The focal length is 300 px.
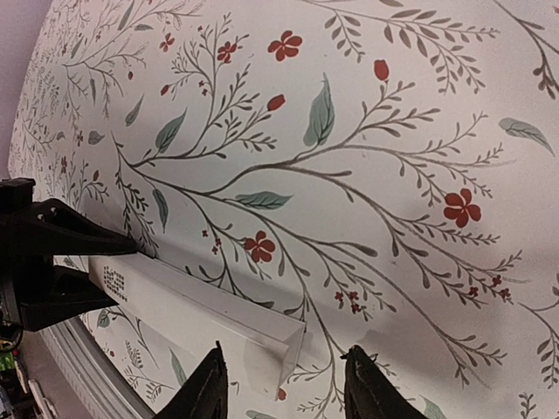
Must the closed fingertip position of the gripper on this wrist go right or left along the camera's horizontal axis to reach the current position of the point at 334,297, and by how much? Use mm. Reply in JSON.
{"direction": "right", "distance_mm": 21}

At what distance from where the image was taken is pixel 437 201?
0.327ft

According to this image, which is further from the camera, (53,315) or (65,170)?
(65,170)

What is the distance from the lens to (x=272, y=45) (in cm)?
13.0

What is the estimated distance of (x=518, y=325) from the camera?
83mm

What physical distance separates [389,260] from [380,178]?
3.2cm

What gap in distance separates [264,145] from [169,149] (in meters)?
0.066

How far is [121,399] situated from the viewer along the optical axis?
0.709 ft

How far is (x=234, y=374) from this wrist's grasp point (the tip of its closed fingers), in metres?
0.035

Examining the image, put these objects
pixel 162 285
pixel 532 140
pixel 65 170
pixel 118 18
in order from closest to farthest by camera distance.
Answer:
pixel 532 140 < pixel 162 285 < pixel 118 18 < pixel 65 170

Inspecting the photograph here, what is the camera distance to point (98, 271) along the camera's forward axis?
0.536 ft

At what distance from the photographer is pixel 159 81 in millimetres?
169

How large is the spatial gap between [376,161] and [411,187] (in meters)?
0.017

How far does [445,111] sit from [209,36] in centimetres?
13.2

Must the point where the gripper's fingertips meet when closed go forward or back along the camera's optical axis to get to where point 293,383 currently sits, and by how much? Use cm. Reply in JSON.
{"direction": "forward", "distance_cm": 3.6}

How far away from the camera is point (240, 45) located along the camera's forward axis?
0.139 m

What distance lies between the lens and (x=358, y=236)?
0.376 ft

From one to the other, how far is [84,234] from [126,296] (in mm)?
55

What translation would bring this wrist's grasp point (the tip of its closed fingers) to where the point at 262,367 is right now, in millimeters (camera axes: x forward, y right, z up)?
(12, -9, -11)

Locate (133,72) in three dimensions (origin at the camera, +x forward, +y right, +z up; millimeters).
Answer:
(185, -108, 99)

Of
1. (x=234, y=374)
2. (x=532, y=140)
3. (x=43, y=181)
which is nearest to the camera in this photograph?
(x=532, y=140)

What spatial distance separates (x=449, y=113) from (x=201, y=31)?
0.467 feet

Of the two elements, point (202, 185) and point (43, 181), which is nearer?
point (202, 185)

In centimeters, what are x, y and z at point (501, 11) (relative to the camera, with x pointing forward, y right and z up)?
(8.0, 9.0, 8.0)

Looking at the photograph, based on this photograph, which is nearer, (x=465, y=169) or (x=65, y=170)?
(x=465, y=169)

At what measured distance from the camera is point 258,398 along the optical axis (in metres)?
0.141

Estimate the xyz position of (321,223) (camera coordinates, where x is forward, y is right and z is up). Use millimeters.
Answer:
(122, 17, -7)
